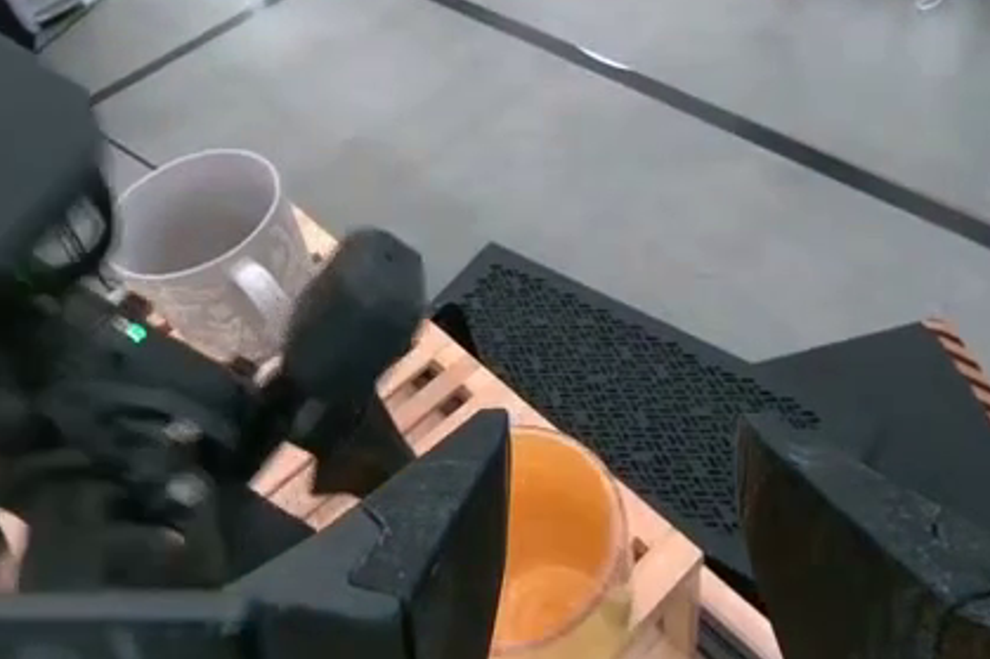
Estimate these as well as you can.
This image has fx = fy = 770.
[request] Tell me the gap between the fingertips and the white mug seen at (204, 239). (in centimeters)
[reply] Roughly 40.2cm.
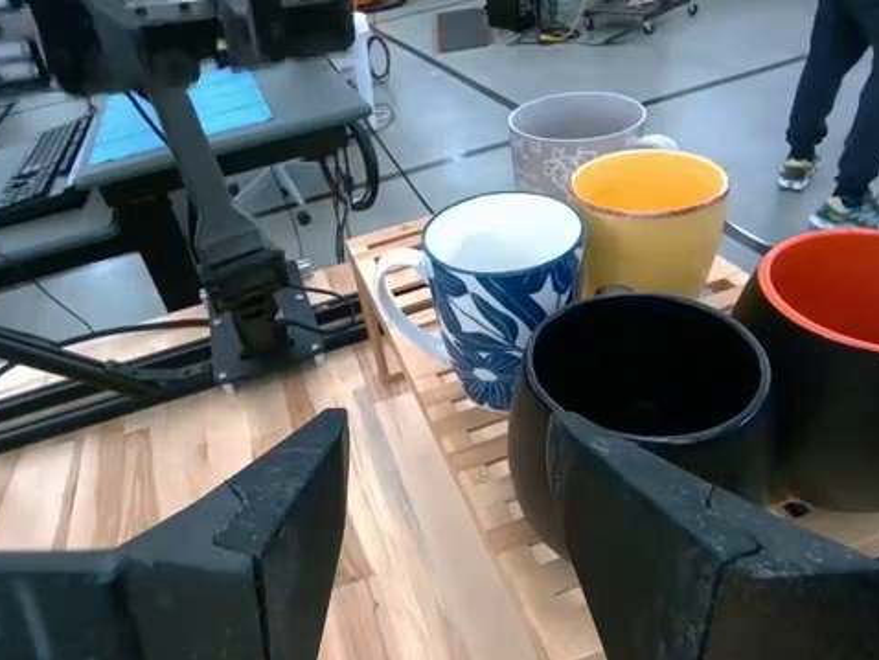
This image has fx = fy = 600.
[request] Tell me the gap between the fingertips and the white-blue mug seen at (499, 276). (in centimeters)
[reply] Roughly 19.0cm.
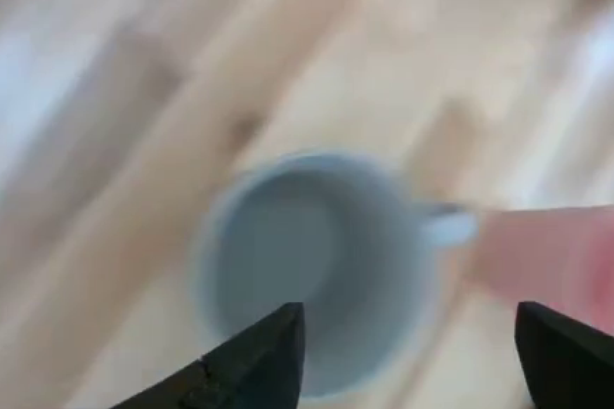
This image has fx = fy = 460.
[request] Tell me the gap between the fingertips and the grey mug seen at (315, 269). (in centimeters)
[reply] Roughly 16.2cm.
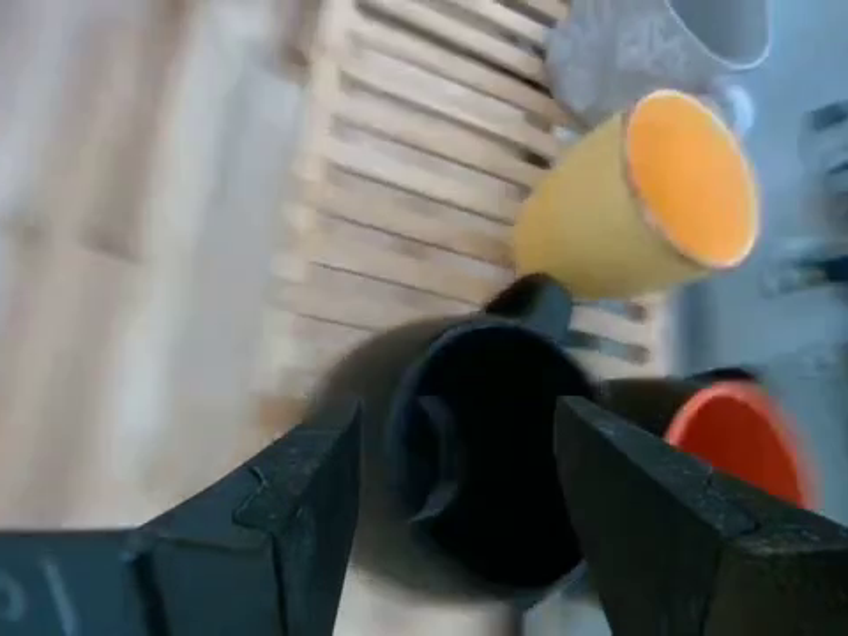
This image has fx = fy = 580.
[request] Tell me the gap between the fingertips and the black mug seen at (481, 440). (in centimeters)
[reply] Roughly 12.9cm.
